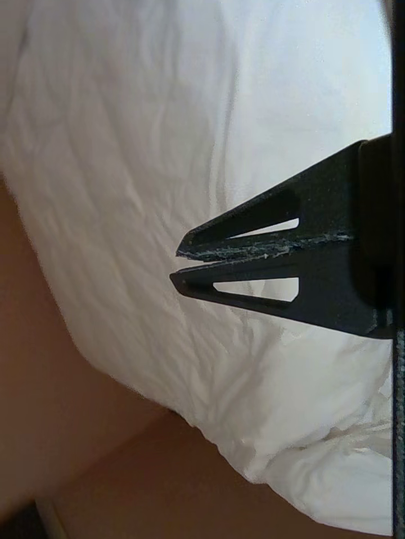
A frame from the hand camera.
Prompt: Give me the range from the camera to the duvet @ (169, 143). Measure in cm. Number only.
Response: 69.2

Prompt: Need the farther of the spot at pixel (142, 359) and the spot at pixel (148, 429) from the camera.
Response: spot at pixel (148, 429)

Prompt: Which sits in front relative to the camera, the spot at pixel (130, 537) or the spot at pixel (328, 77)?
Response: spot at pixel (328, 77)

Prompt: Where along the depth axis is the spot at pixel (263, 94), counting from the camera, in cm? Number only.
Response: 55.7

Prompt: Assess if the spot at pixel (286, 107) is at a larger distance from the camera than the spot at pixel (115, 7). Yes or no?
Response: no

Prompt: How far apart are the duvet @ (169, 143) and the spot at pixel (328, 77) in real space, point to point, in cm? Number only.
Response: 29.0

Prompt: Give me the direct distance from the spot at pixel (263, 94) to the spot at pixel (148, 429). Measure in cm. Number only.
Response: 249.7

